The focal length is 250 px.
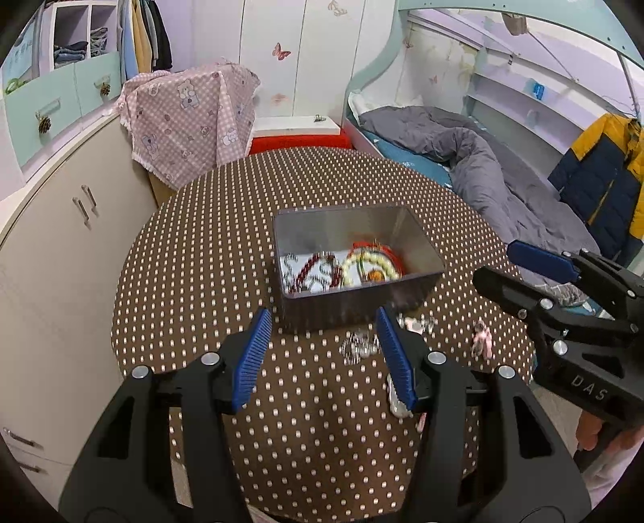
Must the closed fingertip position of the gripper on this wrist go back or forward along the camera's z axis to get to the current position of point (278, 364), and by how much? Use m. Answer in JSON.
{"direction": "forward", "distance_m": 0.062}

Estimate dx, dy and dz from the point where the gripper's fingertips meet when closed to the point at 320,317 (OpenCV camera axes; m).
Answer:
(-0.002, 0.021, 0.068)

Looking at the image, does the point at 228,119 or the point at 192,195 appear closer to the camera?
the point at 192,195

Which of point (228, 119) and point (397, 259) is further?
point (228, 119)

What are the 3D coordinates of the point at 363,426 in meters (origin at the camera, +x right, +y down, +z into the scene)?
(0.032, 0.142, 0.160)

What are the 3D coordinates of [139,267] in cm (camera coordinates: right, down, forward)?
(-22.1, 2.2, 24.0)

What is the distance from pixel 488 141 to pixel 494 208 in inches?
33.07

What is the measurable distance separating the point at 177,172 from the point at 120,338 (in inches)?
39.54

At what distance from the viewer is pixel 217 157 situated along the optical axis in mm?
916

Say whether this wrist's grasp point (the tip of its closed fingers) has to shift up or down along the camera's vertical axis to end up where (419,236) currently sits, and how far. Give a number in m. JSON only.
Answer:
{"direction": "up", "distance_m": 0.047}

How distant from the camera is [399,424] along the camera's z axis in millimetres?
161

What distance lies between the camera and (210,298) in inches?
9.01

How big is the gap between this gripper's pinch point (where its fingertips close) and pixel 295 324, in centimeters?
7.7

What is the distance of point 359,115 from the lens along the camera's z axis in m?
1.43

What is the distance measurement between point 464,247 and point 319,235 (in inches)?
8.57

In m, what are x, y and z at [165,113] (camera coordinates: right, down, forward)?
(-0.657, -0.567, 0.767)

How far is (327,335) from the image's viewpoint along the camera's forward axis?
218mm

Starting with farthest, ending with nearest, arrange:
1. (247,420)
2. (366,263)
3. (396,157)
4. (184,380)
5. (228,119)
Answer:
(396,157)
(228,119)
(366,263)
(247,420)
(184,380)

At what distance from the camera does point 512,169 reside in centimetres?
100.3

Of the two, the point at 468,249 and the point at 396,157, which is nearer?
the point at 468,249

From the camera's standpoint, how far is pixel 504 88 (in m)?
1.21

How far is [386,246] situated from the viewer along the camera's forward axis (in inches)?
11.55

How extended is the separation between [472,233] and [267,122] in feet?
4.95

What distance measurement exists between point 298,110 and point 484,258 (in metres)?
1.67

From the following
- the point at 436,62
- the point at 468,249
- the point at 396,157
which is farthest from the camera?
the point at 436,62

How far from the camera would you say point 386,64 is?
54.64 inches

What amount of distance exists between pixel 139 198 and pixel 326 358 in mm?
1154
